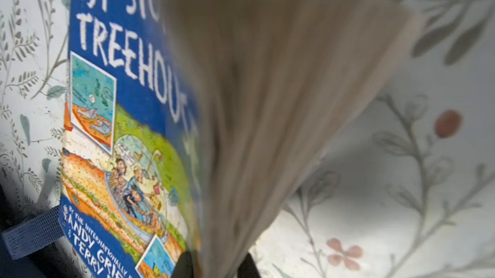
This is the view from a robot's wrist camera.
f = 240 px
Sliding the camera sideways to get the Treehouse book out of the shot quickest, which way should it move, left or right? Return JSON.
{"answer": "right"}
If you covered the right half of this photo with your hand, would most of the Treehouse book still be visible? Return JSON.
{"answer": "yes"}
